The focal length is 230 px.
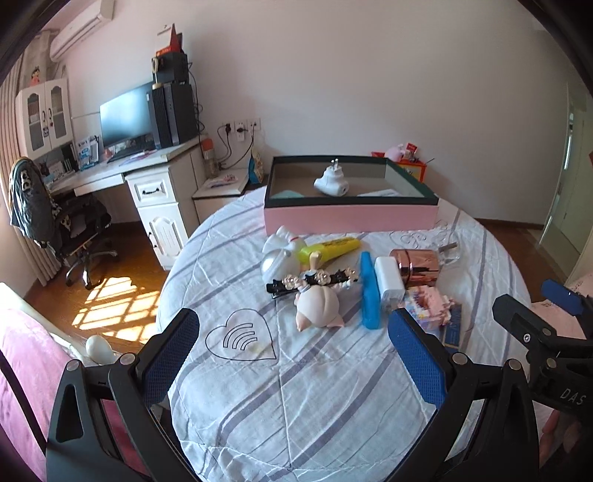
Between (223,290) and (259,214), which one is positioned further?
(259,214)

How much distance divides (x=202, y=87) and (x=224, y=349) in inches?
61.05

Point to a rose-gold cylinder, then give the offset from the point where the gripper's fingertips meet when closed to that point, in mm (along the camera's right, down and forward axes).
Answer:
(418,268), offset (139, -8, 90)

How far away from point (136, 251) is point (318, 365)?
72.46 inches

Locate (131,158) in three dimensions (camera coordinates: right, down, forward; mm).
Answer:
(-963, -514, 1048)

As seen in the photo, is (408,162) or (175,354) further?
(408,162)

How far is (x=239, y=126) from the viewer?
51.62 inches

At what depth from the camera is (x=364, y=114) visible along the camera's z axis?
4.096ft

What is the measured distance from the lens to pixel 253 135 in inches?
51.97

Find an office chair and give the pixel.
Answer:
(55, 218)

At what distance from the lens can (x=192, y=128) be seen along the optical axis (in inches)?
46.66

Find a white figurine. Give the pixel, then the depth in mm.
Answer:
(280, 254), 238 mm

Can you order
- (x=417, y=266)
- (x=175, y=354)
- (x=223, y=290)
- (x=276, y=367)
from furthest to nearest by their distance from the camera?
1. (x=223, y=290)
2. (x=417, y=266)
3. (x=276, y=367)
4. (x=175, y=354)

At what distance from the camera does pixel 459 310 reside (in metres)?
0.191

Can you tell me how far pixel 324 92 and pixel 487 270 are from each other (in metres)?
1.359

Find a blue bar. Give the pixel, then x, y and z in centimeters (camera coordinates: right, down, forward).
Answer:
(370,293), at (7.8, 4.9, 21.4)

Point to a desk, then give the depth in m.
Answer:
(121, 169), 0.921 m

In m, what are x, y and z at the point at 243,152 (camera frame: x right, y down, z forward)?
(-0.320, -0.602, 1.400)

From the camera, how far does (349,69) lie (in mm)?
1079

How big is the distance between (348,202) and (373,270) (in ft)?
0.380

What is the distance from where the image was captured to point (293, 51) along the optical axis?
40.29 inches

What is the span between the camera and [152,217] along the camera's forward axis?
1.097 meters

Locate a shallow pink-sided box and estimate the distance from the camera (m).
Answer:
(350, 218), 0.327 m
